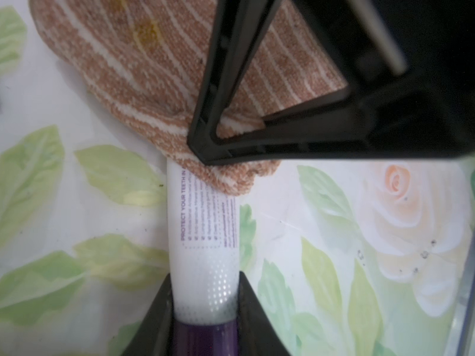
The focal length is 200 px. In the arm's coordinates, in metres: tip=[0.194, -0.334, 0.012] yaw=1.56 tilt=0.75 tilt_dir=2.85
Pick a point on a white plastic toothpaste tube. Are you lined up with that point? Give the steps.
White plastic toothpaste tube: pixel (202, 241)
Where the gripper would land if lowered straight down: (209, 286)
Gap right in the image ≈ -0.006 m
Gap up in the image ≈ 0.021 m
Image right, in the arm's axes = (cos(yaw), sin(yaw)) = (cos(1.56), sin(1.56)) = (0.011, 1.000)
Image up, in the arm's axes = (-sin(yaw), cos(yaw)) = (-1.000, 0.011)
Move = gap right × image right + gap up × image up = -0.006 × (0.011, 1.000) + 0.021 × (-1.000, 0.011) = (-0.021, -0.006) m
Target = tip + move = (0.194, -0.334) + (-0.021, -0.006) = (0.173, -0.340) m
Distance to move = √((-0.021)² + (-0.006)²) = 0.022 m
Lined up (within 0.02 m)? 0.022 ≥ 0.02, so no
